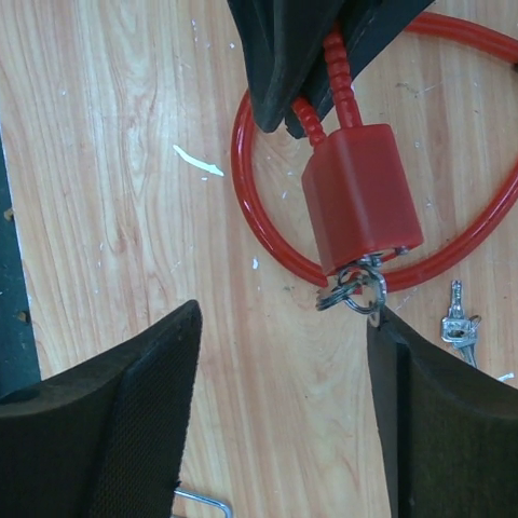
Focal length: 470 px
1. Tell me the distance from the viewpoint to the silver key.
approximately 0.311 m
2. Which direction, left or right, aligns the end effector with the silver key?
right
